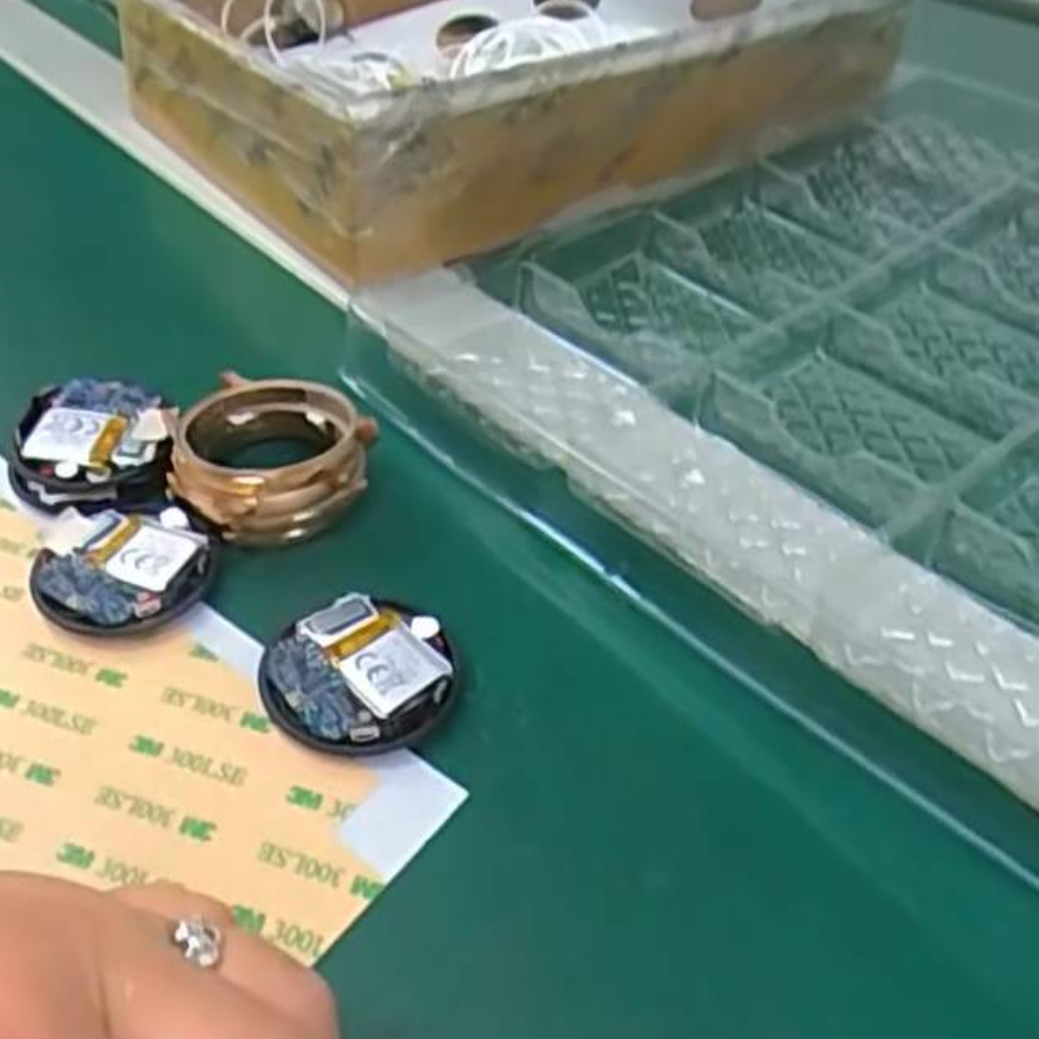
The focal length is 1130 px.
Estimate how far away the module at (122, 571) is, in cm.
26.9
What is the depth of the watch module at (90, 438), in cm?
29.6
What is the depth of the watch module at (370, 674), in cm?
24.3
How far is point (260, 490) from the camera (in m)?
0.272
